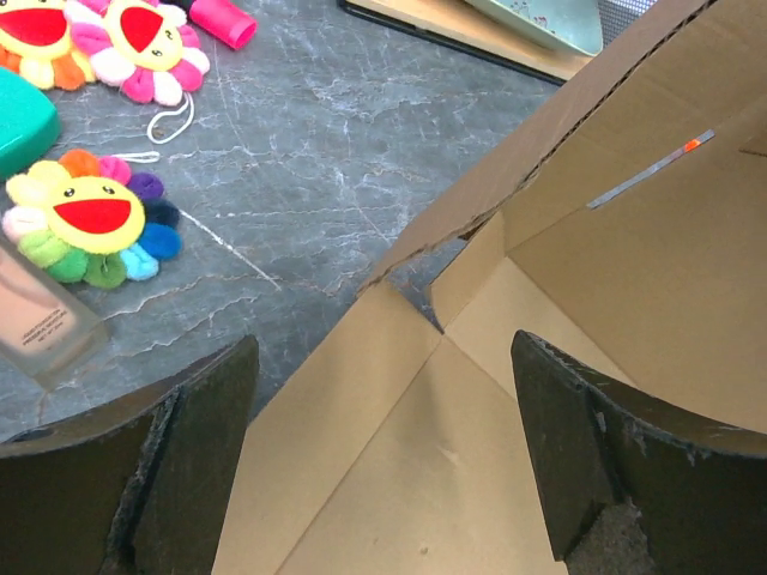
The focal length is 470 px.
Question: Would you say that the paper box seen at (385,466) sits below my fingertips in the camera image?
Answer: Yes.

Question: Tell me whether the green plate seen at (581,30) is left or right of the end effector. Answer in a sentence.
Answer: To line up with the green plate seen at (581,30), the gripper must shift right.

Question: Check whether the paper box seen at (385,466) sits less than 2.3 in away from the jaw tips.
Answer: no

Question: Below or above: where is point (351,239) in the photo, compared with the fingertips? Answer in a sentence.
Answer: In the photo, point (351,239) is above the fingertips.

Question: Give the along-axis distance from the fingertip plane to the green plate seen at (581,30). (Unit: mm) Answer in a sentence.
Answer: The approach depth from the fingertips to the green plate seen at (581,30) is about 395 mm.

